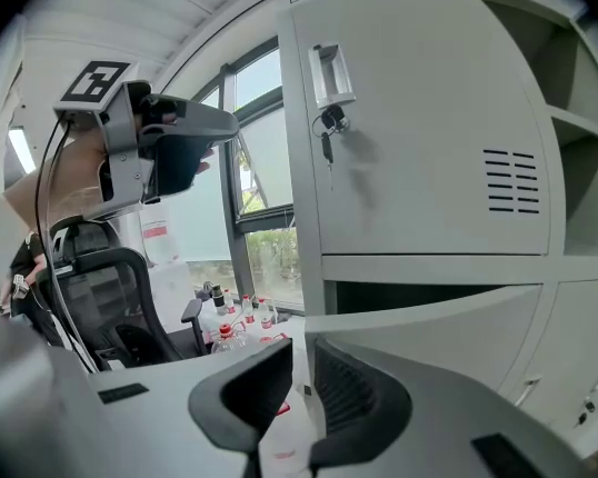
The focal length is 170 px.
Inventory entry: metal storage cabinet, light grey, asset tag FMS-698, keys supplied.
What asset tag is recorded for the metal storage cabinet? FMS-698
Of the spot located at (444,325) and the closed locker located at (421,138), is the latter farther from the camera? Yes.
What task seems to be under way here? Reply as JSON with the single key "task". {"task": "opening or closing a compartment of a metal cabinet"}
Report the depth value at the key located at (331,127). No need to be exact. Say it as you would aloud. Fifteen centimetres.
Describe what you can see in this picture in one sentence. A black two-jawed gripper is in front of a light grey metal cabinet with keys hanging from its lock, while another hand-held device, an office chair, a window and some bottles with red caps are visible to the left.
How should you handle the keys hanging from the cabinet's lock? Grip the key in the lock gently and turn it without forcing it, so it doesn't bend or snap.
